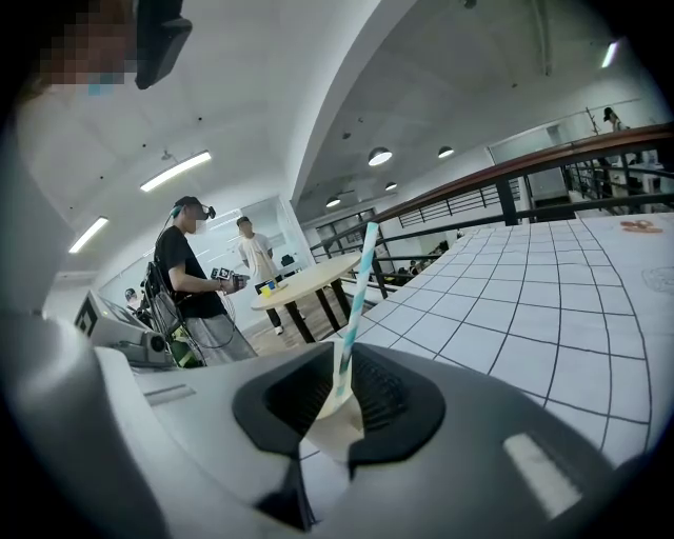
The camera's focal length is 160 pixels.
[request] Estimate depth: the surface at x=278, y=341.
[reply] Approx. 6.7 feet
[request] Between the surface at x=437, y=320 and the surface at x=408, y=137, how far is it?
[reply] Approx. 17.9 feet
[request] Can you measure the surface at x=309, y=235 to the surface at x=278, y=341?
[reply] Approx. 13.9 feet
[request] How far does the surface at x=257, y=158 sit from the surface at x=460, y=263?
[reply] Approx. 11.7 feet
[request] What distance separates the surface at x=437, y=320 from the camera?
[reply] Approx. 0.8 feet
